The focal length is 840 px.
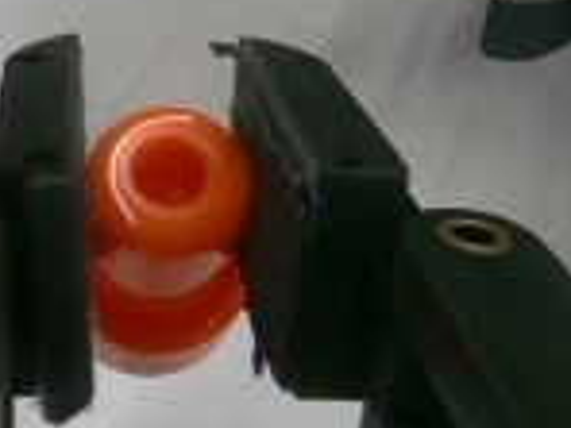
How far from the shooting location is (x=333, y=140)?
0.090 m

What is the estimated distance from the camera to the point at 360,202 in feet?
0.282

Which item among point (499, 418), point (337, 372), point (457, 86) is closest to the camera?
point (499, 418)

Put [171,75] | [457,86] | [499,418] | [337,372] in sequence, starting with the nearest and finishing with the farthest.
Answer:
1. [499,418]
2. [337,372]
3. [171,75]
4. [457,86]

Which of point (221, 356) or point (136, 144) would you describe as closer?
point (136, 144)

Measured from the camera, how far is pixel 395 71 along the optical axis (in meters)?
0.289

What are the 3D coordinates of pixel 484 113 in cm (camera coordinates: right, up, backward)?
(6.2, 3.3, -29.1)

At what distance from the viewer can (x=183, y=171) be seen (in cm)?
10.4

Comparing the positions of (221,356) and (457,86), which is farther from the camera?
(457,86)

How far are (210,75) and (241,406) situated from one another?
0.348 ft

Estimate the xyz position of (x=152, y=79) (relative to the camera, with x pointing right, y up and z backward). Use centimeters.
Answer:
(-4.0, 4.0, -24.8)

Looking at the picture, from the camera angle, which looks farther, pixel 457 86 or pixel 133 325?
pixel 457 86

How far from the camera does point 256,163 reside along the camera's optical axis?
0.335ft

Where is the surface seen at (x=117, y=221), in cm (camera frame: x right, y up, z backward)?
(-2.0, -0.1, -9.8)

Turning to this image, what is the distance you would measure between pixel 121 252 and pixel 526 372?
50 mm

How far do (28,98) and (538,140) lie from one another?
0.749 feet

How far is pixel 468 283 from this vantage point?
0.247 feet

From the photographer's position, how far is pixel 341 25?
11.55 inches

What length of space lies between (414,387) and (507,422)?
2.0 cm

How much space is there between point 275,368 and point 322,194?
21 mm

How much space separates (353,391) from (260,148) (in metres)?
0.029

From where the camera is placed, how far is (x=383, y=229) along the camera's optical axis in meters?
0.088

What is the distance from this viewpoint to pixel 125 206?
0.098 m
